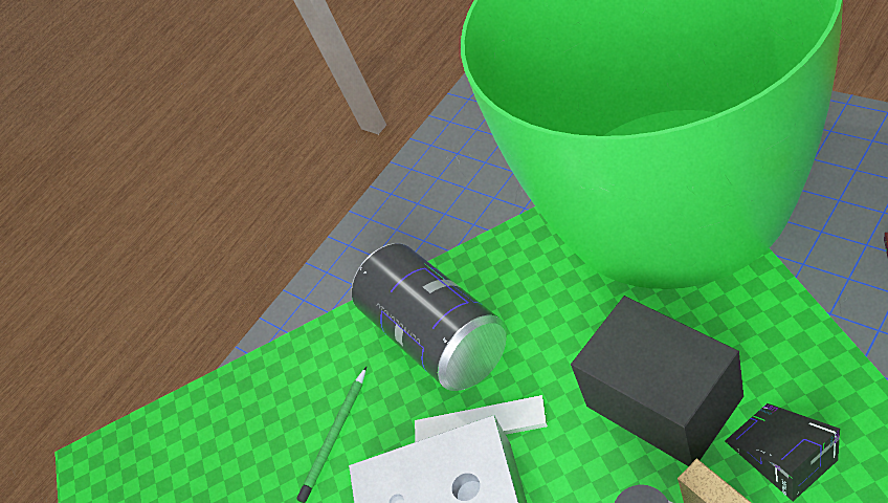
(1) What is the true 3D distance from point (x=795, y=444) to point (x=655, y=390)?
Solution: 9 centimetres
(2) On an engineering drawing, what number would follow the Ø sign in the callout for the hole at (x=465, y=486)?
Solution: 2 centimetres
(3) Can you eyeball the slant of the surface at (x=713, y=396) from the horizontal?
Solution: 89 degrees
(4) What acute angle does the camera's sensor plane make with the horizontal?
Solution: 42 degrees
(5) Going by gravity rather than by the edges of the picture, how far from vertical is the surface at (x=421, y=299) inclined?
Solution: 89 degrees
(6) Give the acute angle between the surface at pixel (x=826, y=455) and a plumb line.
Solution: 0 degrees
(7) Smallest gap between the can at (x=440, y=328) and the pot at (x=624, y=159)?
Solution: 8 centimetres
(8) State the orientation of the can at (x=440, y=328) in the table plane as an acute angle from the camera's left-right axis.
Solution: 49 degrees
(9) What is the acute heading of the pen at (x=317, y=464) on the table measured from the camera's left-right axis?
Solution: 67 degrees
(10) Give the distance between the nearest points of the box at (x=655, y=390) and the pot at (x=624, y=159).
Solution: 3 centimetres
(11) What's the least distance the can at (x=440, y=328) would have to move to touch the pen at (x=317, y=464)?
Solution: 3 centimetres
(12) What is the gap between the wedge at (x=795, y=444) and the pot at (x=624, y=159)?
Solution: 10 centimetres
